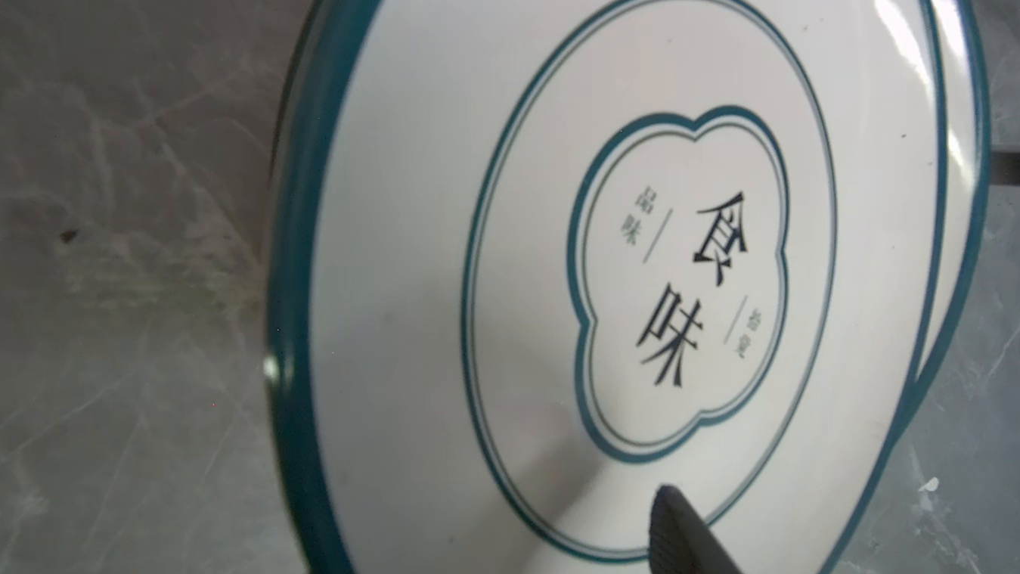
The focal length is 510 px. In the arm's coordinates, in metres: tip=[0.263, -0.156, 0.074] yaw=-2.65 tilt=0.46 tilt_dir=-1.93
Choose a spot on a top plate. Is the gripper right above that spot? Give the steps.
Top plate: pixel (612, 209)
Spot straight below the gripper: (457, 374)
Error right in the picture ~ 0.022 m
Error up in the picture ~ 0.052 m
Picture right, in the arm's axes = (cos(yaw), sin(yaw)) = (cos(-2.65), sin(-2.65)) = (-0.882, -0.472)
Picture up, in the arm's axes = (-sin(yaw), cos(yaw)) = (0.472, -0.882)
Move = error right * picture right + error up * picture up = 0.022 * (-0.882, -0.472) + 0.052 * (0.472, -0.882) = (0.005, -0.056) m
Target = tip + move = (0.263, -0.156) + (0.005, -0.056) = (0.268, -0.212) m
Distance to move = sqrt(0.005**2 + (-0.056)**2) = 0.056 m
Lined up (within 0.02 m)? 0.056 >= 0.02, so no
